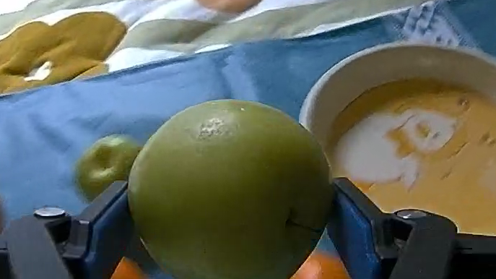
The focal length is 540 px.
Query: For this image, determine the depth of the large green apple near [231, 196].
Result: I'd say 118 millimetres.
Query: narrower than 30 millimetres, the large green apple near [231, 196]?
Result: No
